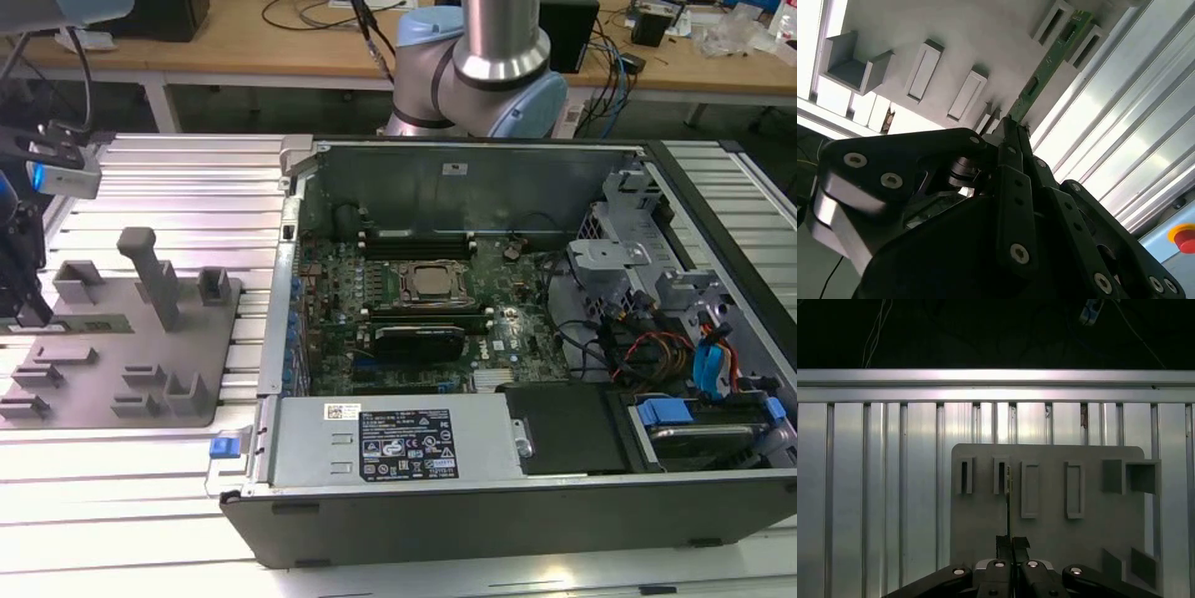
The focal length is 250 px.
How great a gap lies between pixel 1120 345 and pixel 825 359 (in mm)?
1369

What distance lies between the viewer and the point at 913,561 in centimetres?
26.3

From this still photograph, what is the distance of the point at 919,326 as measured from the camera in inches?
44.20

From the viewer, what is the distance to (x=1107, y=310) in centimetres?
113.8

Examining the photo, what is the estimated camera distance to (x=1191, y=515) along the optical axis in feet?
0.894

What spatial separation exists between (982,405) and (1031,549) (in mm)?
163

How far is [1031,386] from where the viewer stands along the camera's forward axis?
27.6 cm

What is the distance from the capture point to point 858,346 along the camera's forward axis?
112.2 centimetres

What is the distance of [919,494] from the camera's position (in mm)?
266

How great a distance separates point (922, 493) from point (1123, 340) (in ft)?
4.080

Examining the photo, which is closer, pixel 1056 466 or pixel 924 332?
pixel 1056 466

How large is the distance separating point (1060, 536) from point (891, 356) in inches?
45.06

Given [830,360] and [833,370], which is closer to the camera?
[833,370]

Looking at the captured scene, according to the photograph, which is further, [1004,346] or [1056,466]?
[1004,346]

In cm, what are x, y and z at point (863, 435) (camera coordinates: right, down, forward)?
(-14.4, -1.8, 26.8)

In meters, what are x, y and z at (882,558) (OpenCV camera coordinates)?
(-0.120, 0.114, 0.262)

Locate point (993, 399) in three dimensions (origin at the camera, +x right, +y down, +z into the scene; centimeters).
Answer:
(-0.1, -5.8, 27.2)

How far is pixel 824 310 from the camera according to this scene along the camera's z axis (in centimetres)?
113.2

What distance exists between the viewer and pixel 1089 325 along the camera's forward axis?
1134 millimetres

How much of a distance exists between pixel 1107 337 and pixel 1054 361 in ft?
0.896

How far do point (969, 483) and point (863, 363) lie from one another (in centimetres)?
113.8
